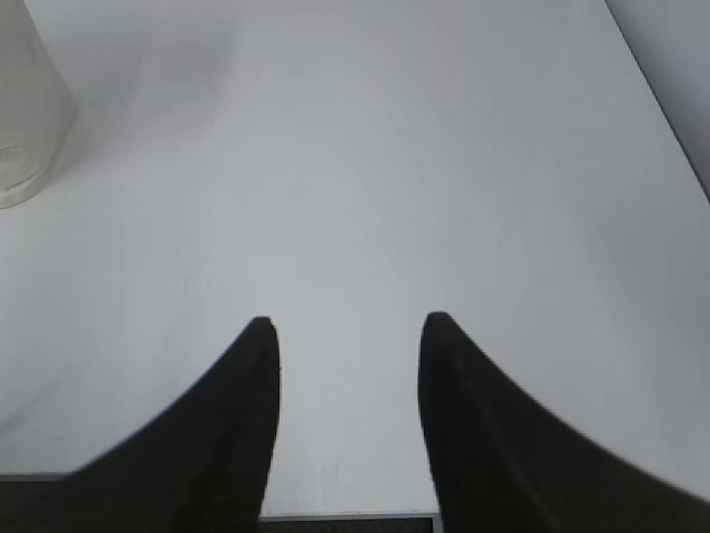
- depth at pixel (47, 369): 33.3 cm
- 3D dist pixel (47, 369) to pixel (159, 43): 33.3 cm
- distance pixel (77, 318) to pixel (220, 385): 30.8 cm
